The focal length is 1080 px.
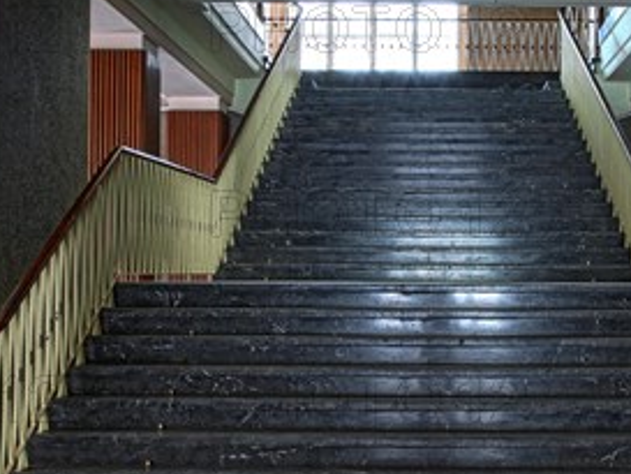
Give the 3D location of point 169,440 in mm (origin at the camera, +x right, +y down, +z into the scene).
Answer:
(-701, 989, 5302)

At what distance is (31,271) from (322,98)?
23.3 ft

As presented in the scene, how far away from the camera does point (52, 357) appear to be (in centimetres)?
568

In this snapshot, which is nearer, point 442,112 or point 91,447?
point 91,447

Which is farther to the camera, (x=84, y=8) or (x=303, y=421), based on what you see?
(x=84, y=8)

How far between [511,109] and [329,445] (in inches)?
279

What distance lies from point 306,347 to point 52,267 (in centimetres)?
140

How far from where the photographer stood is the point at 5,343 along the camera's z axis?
17.0 feet

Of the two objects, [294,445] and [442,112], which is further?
[442,112]

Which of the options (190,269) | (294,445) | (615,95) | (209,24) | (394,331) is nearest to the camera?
(294,445)

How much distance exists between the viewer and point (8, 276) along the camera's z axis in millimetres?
5627

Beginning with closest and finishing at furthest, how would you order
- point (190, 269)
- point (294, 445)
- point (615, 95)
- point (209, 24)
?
point (294, 445) < point (190, 269) < point (209, 24) < point (615, 95)

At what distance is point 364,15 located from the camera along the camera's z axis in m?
16.2

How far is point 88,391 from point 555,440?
246cm

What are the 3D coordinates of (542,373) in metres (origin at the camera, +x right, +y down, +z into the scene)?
(1.19, 0.72, 5.58)

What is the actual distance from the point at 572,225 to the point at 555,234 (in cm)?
39

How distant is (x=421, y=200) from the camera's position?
30.6ft

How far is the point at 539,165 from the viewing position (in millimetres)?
9953

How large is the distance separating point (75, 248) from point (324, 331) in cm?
144

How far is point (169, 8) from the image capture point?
9602 mm

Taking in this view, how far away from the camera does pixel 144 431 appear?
5520mm

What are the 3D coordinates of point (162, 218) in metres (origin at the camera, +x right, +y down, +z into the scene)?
(-1.01, -0.12, 7.40)

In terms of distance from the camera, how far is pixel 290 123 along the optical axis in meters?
11.4
